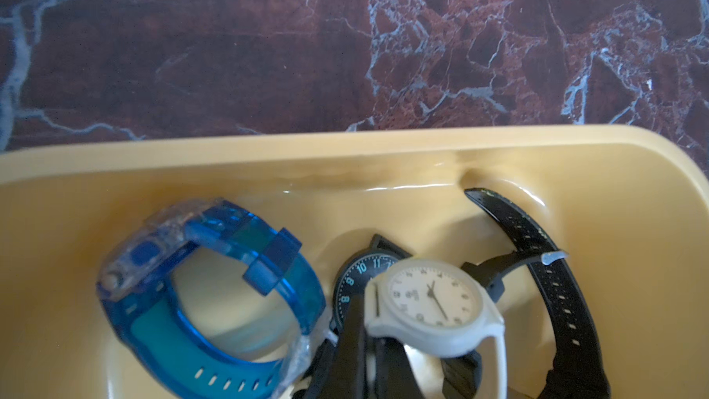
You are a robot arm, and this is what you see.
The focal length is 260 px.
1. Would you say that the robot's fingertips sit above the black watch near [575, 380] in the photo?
Yes
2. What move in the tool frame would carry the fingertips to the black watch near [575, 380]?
3.8 in to the right, then 2.2 in down, then 0.2 in forward
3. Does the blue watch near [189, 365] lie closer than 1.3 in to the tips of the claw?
No
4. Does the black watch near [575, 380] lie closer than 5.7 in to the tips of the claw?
Yes
